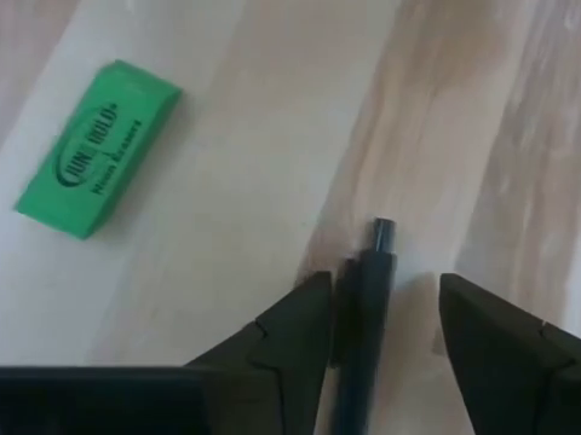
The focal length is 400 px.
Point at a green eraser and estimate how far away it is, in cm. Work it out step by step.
Position in the image: (97, 166)
Endpoints: (52, 226), (148, 72)
Span in pixels = √((148 − 52)² + (226 − 72)²) = 181 px
Actual span ≈ 4.8 cm
Distance from the camera = focal length × actual span ÷ span in pixels = 400 × 4.8 ÷ 181 = 10.6 cm
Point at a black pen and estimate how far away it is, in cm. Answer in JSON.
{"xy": [366, 296], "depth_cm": 11.1}
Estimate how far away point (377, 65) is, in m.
0.123
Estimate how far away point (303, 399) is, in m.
0.074
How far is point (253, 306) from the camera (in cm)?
10.9
